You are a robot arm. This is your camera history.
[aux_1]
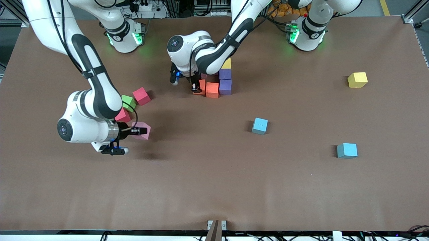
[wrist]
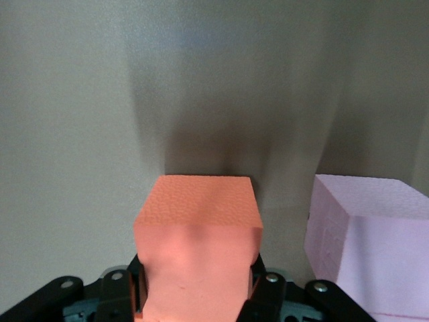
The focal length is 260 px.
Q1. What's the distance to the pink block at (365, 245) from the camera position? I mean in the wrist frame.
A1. Around 5.2 inches.

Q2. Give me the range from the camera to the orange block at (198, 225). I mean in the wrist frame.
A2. Around 4.5 inches.

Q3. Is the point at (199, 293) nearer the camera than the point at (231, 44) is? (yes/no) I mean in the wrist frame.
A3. Yes.

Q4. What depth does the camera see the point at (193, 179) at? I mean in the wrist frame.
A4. Around 6.3 inches.

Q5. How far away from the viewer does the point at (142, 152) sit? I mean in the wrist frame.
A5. Around 6.9 inches.

